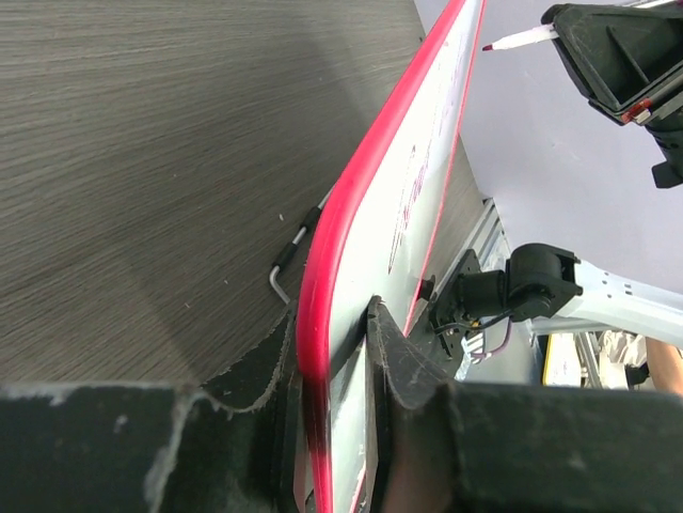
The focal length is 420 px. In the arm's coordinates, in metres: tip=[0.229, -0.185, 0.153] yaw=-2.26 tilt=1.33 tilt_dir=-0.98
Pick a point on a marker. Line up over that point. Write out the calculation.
Marker: at (544, 32)
Going straight down, the gripper lands at: (142, 343)
Error right in the image ~ 0.145 m
Error up in the image ~ 0.202 m
Image right, in the arm's axes = (cos(yaw), sin(yaw)) = (cos(-2.26), sin(-2.26)) = (-0.636, -0.772)
Image up, in the arm's axes = (-sin(yaw), cos(yaw)) = (0.772, -0.636)
Move = error right * image right + error up * image up = 0.145 * (-0.636, -0.772) + 0.202 * (0.772, -0.636) = (0.064, -0.240) m
Target = tip + move = (0.229, -0.185) + (0.064, -0.240) = (0.293, -0.425) m
Distance to move = sqrt(0.064**2 + (-0.240)**2) = 0.248 m
Lined up before moving (within 0.02 m)? 0.248 >= 0.02, so no
